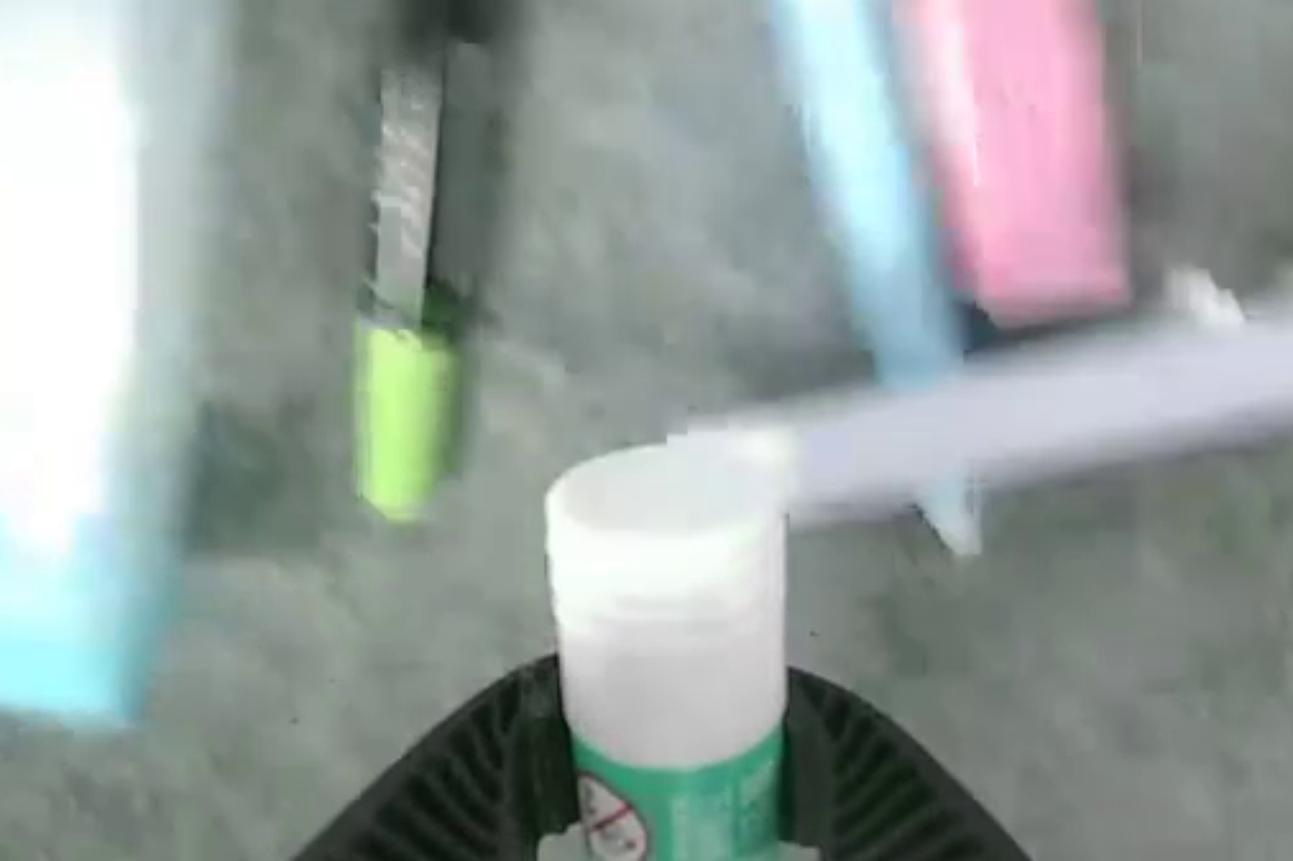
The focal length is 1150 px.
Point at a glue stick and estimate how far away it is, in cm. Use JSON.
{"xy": [663, 532], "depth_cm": 10.5}
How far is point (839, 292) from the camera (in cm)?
15.2
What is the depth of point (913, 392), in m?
0.144
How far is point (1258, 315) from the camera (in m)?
0.142
